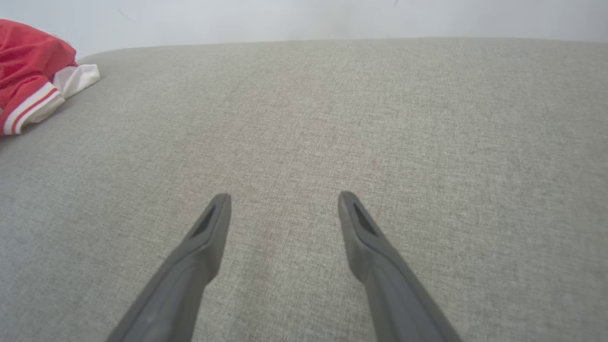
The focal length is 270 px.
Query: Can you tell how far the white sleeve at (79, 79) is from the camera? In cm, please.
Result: ~32.8 cm
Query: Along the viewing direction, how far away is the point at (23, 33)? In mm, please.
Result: ~292 mm
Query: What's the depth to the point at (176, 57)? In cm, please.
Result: ~34.6 cm
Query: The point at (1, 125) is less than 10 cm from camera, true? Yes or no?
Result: no
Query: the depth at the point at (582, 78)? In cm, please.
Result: ~19.5 cm
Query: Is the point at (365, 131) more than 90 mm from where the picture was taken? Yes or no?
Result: yes
